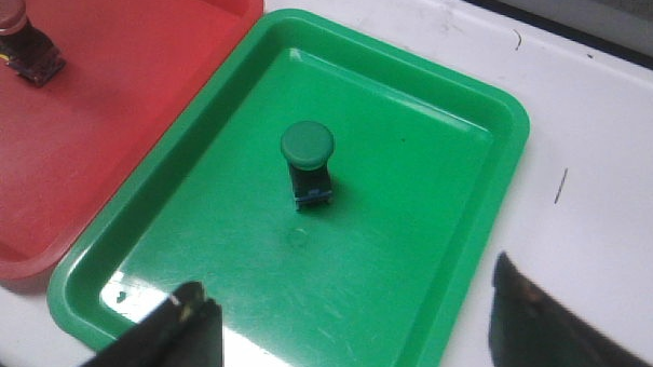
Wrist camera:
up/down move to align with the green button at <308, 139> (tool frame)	3.9cm down
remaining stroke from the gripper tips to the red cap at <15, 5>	33.6cm
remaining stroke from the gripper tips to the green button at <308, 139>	25.7cm
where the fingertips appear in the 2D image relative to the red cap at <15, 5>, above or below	below
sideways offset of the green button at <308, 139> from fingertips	2.9cm left
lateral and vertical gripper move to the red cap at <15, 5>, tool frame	26.0cm left, 4.5cm up
